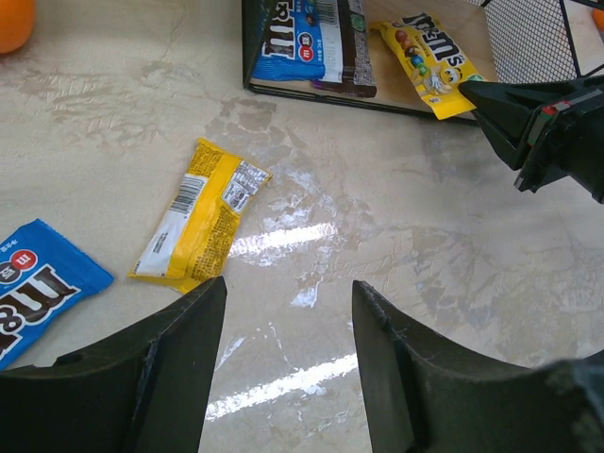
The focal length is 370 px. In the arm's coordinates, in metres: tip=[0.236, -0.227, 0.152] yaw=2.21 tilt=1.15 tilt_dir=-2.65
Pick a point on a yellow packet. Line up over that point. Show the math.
Yellow packet: at (185, 254)
Going straight down, the gripper lands at: (234, 311)
Offset right in the image ≈ -0.040 m
Offset up in the image ≈ 0.035 m
Image right, in the arm's axes = (cos(yaw), sin(yaw)) = (cos(2.21), sin(2.21)) = (-0.597, 0.803)
Image up, in the arm's axes = (-sin(yaw), cos(yaw)) = (-0.803, -0.597)
Move = offset right × image right + offset up × image up = -0.040 × (-0.597, 0.803) + 0.035 × (-0.803, -0.597) = (-0.004, -0.053) m
New position = tip + move = (0.236, -0.227) + (-0.004, -0.053) = (0.232, -0.280) m
Length of the move = √((-0.004)² + (-0.053)²) = 0.053 m
Lined up to begin with (within 0.02 m)? 0.053 ≥ 0.02, so no
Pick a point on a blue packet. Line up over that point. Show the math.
Blue packet: at (47, 276)
Going straight down, the gripper lands at: (234, 311)
Offset right in the image ≈ -0.120 m
Offset up in the image ≈ 0.017 m
Image right, in the arm's axes = (cos(yaw), sin(yaw)) = (cos(2.21), sin(2.21)) = (-0.597, 0.803)
Image up, in the arm's axes = (-sin(yaw), cos(yaw)) = (-0.803, -0.597)
Move = offset right × image right + offset up × image up = -0.120 × (-0.597, 0.803) + 0.017 × (-0.803, -0.597) = (0.058, -0.107) m
New position = tip + move = (0.236, -0.227) + (0.058, -0.107) = (0.294, -0.334) m
Length of the move = √(0.058² + (-0.107)²) = 0.122 m
Lined up to begin with (within 0.02 m)? 0.122 ≥ 0.02, so no
